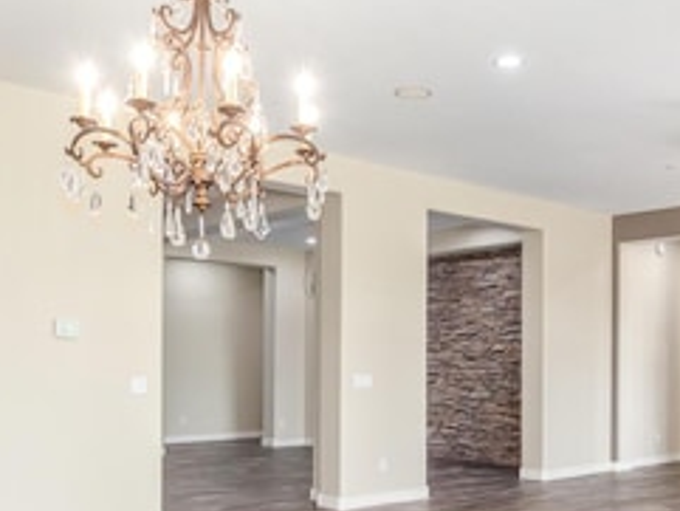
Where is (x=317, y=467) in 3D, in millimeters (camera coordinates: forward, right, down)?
(7427, -186, 1894)

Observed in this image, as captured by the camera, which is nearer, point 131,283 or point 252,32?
point 252,32

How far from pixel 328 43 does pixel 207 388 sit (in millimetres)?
8885

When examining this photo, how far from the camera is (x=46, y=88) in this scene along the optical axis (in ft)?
18.9

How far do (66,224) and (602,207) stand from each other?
233 inches

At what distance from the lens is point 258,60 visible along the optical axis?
5.09 meters

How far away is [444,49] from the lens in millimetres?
4834

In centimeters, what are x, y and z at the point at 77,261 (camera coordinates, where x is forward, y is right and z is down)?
(581, -170, 6)

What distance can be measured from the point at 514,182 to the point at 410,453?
2782mm

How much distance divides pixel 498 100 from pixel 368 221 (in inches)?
84.6

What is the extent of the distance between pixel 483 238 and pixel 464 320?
44.1 inches

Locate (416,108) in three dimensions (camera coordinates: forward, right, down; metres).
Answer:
(5.91, 0.54, -0.98)

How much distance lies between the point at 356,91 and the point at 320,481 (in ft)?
11.5

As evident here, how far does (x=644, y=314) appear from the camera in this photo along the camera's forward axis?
10.2m

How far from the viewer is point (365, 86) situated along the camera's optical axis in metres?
5.48

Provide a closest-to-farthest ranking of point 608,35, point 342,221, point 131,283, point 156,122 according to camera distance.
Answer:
point 156,122
point 608,35
point 131,283
point 342,221

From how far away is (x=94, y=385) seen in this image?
5804 millimetres

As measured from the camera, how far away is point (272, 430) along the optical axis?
40.8 ft

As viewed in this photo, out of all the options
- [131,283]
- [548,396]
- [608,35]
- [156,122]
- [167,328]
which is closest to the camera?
[156,122]

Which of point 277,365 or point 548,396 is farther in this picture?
point 277,365

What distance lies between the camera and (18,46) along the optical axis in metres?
5.02

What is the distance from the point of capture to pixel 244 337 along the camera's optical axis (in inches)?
523

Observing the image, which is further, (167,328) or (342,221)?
(167,328)
